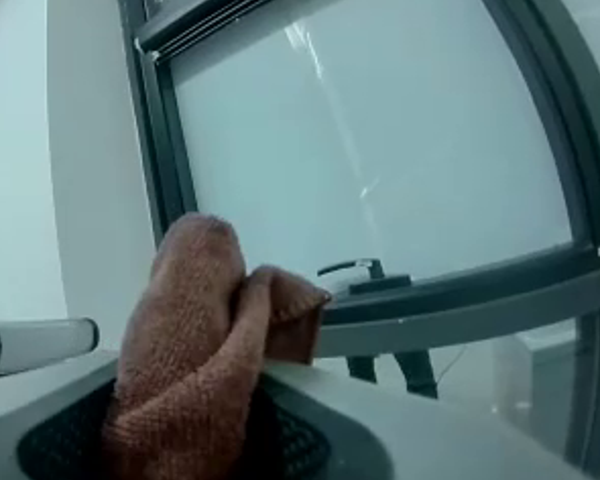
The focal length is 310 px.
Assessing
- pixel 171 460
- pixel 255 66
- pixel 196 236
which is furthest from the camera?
pixel 255 66

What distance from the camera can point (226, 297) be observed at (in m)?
0.093

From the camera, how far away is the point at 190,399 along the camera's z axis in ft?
0.236

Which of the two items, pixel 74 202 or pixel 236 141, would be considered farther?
pixel 236 141

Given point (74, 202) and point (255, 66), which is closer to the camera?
point (74, 202)

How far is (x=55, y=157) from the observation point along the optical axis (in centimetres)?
46.6

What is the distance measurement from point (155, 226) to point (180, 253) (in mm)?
712

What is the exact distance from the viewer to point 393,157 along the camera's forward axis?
0.657m

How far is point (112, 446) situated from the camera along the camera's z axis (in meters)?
0.065

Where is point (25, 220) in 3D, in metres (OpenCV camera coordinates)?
(-0.641, -0.027, 0.539)

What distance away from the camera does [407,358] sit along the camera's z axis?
0.623m

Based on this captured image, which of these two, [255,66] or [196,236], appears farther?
[255,66]

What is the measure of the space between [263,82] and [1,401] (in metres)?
0.791

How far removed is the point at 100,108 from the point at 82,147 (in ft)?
0.454

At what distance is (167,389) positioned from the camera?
0.239ft

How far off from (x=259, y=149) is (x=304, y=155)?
0.111 m

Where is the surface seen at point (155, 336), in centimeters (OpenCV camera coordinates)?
(-3.7, 2.8, 7.7)

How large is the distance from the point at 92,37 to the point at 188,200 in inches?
21.27

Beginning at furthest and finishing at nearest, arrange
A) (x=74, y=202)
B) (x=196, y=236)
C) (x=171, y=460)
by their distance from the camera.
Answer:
(x=74, y=202) > (x=196, y=236) > (x=171, y=460)

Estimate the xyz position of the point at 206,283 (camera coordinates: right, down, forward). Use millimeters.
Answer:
(-27, 13, 89)

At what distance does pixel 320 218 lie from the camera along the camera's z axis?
70.2 centimetres

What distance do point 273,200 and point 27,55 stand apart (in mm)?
809

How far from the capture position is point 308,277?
2.351ft
